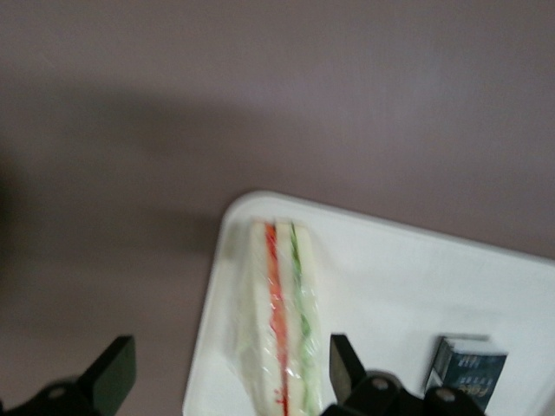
### Given 13 centimetres, is the spot at x=286, y=70 nearer the camera than that? (yes/no)
no

### Given 43 centimetres, is the sandwich at x=279, y=323 nearer the camera than that? (yes/no)
yes

### Given 20 centimetres, is the spot at x=89, y=204 nearer the camera than that? (yes/no)
no

### Given 50 centimetres, is the spot at x=277, y=282 nearer the camera than that? (yes/no)
yes

### Given 60 centimetres, is the spot at x=283, y=216 nearer the camera than that? (yes/no)
yes

